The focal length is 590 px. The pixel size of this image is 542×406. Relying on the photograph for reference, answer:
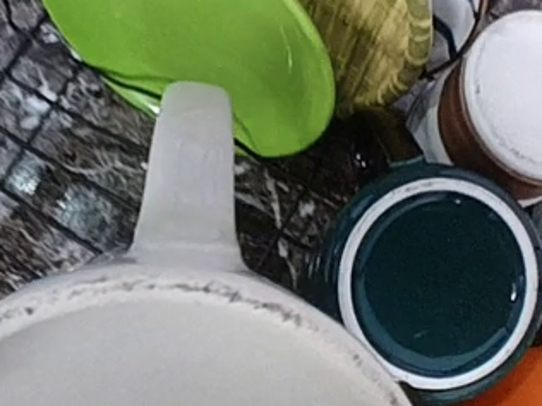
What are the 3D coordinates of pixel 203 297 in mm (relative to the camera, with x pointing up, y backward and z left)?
(-11, -70, 8)

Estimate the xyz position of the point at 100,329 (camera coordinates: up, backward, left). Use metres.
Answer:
(-0.015, -0.067, 0.020)

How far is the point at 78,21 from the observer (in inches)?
10.31

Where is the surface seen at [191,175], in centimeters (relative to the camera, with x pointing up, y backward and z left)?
(0.5, -11.5, 1.6)

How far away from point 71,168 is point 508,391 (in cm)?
24.3

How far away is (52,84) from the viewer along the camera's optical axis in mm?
311

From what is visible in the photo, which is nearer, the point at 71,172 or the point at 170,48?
the point at 170,48

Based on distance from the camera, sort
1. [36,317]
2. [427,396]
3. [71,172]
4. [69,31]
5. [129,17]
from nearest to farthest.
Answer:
[36,317]
[427,396]
[129,17]
[69,31]
[71,172]

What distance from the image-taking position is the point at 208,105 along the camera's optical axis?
13.7 centimetres

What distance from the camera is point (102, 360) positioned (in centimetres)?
6.7

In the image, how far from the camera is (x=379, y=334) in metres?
0.183

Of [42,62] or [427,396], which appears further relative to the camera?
[42,62]

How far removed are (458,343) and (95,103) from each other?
226 millimetres

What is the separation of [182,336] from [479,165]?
16.5cm

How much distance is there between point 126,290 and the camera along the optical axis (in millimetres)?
68

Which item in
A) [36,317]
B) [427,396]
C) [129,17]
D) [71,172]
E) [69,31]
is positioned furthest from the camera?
[71,172]

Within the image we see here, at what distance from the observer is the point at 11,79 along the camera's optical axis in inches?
12.25

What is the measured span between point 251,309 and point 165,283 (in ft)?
0.035

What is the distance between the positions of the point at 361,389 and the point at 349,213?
0.404 ft

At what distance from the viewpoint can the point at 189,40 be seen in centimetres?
24.8

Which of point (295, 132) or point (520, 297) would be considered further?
point (295, 132)

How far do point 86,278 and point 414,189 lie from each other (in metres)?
0.142

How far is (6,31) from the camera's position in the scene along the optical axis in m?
0.317
